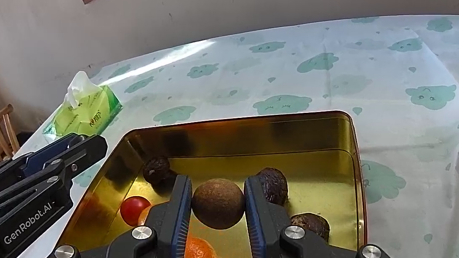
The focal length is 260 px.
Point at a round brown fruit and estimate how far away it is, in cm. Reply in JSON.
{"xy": [217, 202], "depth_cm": 10.7}
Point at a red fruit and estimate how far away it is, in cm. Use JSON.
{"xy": [133, 206], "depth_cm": 22.3}
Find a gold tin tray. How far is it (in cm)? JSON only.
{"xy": [313, 147], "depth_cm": 22.8}
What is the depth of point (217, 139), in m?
0.259
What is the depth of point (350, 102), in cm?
26.8
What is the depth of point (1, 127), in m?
0.968
